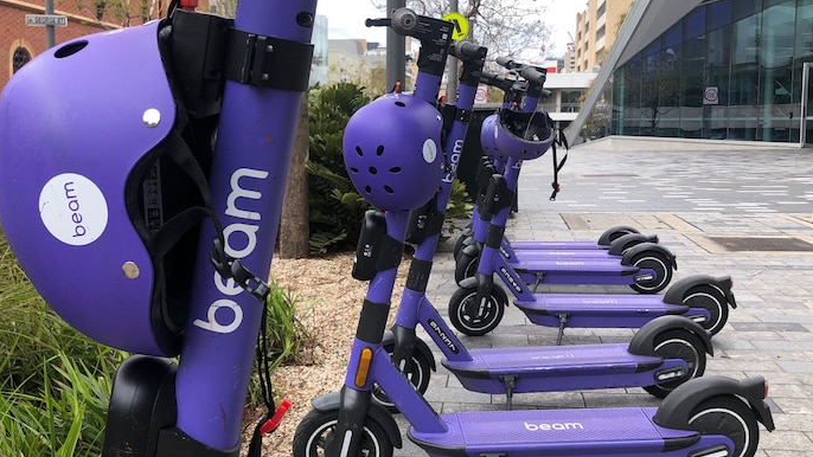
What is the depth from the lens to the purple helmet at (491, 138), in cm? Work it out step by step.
Opposite edges: (488, 115), (493, 158)
True span across the line of sight ≈ 29.2 cm
Apparent span = √((493 − 488)² + (158 − 115)²) = 43 px
Focal length ≈ 770 px
Distance from the camera = focal length × true span ÷ apparent span = 770 × 29.2 ÷ 43 = 522.9 cm
